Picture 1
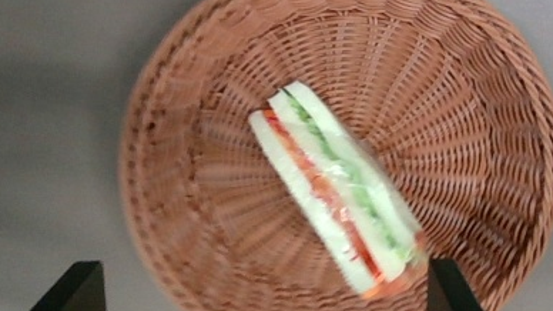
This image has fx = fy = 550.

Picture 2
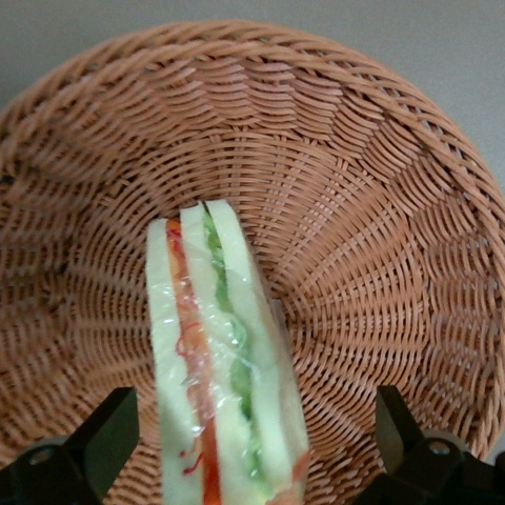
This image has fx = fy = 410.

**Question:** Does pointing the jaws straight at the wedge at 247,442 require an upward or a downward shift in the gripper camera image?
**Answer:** down

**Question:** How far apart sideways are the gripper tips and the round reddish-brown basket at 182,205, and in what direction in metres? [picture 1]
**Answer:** 0.096 to the left

